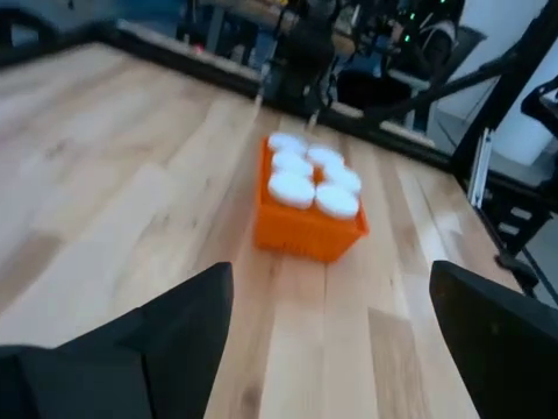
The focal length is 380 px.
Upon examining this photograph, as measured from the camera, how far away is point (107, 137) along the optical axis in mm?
454

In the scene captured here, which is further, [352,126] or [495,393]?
[352,126]

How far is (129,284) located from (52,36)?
48.4 centimetres

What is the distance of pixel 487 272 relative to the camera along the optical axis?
47.8 cm

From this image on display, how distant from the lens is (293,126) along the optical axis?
26.83 inches

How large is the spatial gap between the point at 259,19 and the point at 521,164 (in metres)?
4.598

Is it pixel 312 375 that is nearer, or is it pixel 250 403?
pixel 250 403

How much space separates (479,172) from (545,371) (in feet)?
2.354

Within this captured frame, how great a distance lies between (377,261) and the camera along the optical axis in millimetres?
422

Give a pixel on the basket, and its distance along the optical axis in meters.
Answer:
(308, 234), 0.356 meters

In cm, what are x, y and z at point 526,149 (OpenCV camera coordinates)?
(338.6, -82.2, 493.2)

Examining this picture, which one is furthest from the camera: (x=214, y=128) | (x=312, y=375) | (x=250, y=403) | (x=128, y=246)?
(x=214, y=128)

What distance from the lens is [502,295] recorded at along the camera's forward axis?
0.078m

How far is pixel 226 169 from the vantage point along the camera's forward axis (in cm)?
48.2

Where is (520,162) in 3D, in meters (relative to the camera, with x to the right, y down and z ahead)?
(3.382, -0.661, 5.050)

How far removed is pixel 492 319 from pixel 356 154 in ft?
2.017

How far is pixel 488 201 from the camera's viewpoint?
0.773 metres

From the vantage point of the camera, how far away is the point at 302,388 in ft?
0.879
